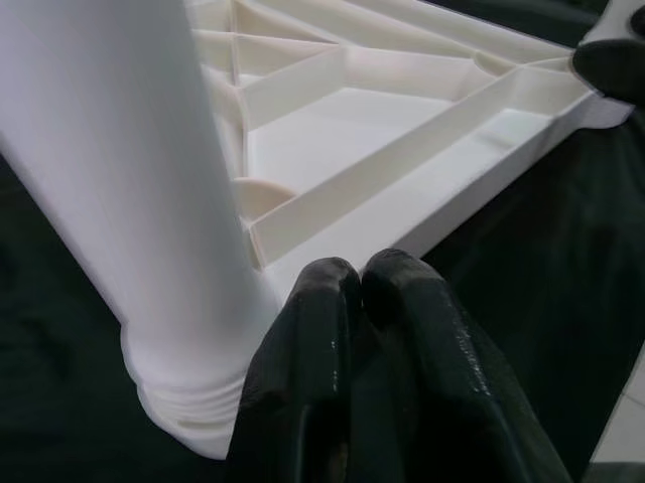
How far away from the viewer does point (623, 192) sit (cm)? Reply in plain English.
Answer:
The camera is separated from point (623, 192) by 26.3 centimeters.
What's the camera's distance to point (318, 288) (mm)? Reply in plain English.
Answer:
The z-distance from the camera to point (318, 288) is 75 millimeters.
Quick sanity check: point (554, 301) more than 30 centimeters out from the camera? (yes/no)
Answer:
no
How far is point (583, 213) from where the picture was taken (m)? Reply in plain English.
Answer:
Seen from the camera, point (583, 213) lies at a depth of 0.250 meters.
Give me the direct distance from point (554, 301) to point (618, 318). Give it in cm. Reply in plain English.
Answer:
Taking depth into account, point (554, 301) and point (618, 318) are 3.0 centimeters apart.
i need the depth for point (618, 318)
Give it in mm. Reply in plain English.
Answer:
In camera coordinates, point (618, 318) has a depth of 201 millimeters.
